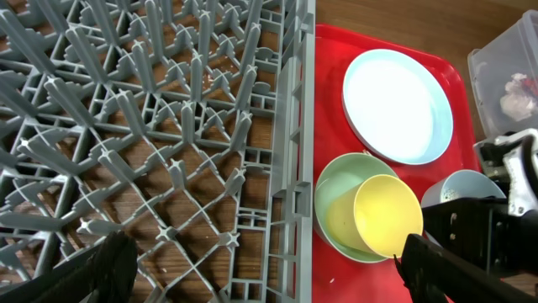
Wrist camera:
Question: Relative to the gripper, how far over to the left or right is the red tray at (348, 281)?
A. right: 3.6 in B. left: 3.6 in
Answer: A

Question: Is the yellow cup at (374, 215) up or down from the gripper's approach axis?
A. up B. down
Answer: B

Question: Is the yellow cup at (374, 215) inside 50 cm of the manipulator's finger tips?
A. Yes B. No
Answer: A

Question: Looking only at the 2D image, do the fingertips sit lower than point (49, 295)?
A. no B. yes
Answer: A

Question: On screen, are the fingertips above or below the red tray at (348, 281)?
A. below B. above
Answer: B

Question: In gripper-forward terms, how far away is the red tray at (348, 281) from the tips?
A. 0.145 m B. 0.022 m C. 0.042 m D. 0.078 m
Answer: A

